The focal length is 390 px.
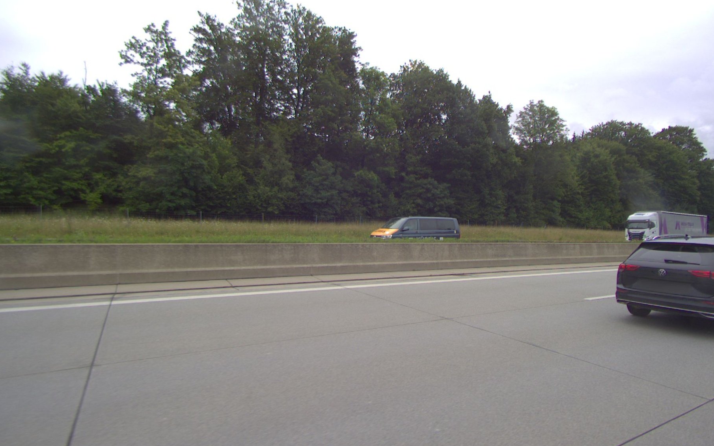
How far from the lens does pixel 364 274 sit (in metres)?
11.7

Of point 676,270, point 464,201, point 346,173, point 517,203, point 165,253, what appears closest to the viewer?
point 676,270

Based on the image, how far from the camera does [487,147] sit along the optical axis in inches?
2320

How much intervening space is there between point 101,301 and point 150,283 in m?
1.92

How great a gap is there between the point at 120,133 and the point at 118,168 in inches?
172

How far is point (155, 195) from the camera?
41.3 metres

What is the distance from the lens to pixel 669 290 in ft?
14.4

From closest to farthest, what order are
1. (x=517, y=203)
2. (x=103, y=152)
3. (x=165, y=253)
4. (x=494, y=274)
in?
(x=165, y=253) → (x=494, y=274) → (x=103, y=152) → (x=517, y=203)

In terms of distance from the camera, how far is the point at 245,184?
150 feet

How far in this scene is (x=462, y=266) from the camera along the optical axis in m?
14.2

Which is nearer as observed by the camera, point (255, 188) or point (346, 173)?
point (255, 188)

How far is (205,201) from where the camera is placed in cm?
4387

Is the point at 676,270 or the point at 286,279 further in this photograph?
the point at 286,279

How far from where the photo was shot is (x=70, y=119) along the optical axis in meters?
42.3

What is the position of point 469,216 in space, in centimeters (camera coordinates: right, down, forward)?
(1885, -99, 6454)

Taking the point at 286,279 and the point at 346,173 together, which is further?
the point at 346,173

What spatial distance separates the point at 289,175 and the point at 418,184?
21157mm

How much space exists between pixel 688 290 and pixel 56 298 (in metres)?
9.82

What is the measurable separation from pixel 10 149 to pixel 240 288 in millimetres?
41567

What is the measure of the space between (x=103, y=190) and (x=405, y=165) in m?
44.6

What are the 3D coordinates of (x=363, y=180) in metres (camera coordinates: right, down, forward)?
(0.95, -5.72, 54.45)

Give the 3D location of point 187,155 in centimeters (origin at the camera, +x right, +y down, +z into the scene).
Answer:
(-1757, -680, 4071)

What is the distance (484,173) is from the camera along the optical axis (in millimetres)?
65650
